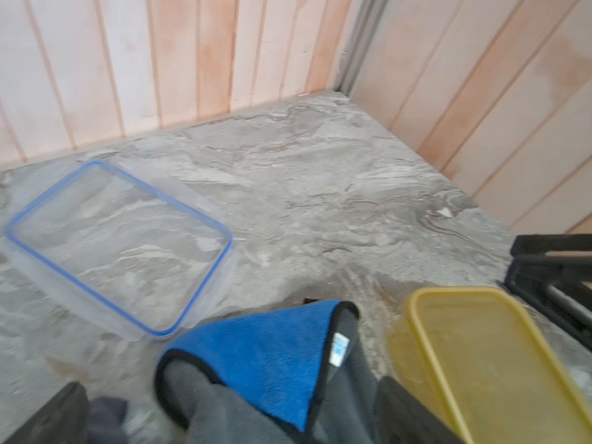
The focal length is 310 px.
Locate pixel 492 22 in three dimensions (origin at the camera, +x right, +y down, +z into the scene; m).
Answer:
(0.272, -0.270, 0.507)

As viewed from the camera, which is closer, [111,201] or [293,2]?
[111,201]

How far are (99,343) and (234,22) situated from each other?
45.5cm

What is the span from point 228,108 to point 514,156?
0.464 m

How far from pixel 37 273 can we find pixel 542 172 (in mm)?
683

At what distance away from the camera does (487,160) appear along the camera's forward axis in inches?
22.62

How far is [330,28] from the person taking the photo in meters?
0.595

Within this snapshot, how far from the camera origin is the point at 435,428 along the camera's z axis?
0.081m

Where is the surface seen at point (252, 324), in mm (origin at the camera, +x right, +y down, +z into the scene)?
(-44, 91, 288)

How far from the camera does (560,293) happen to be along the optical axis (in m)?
0.153

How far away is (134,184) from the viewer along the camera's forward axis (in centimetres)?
37.7

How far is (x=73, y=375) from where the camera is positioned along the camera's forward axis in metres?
0.238

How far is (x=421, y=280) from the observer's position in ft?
1.365

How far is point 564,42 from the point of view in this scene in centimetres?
47.0

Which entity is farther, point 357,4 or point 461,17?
point 357,4

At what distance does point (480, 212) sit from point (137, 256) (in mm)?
498

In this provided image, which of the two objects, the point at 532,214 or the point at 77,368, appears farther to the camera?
the point at 532,214

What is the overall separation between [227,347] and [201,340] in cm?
2.5

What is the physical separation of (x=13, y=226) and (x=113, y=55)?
0.803 ft

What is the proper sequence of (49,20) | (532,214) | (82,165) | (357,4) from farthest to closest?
(357,4), (532,214), (82,165), (49,20)

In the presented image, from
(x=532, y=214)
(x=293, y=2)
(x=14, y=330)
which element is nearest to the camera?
(x=14, y=330)

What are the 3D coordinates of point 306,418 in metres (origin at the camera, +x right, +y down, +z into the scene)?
(0.005, 0.145, 0.249)

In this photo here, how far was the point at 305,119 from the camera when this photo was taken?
573 millimetres
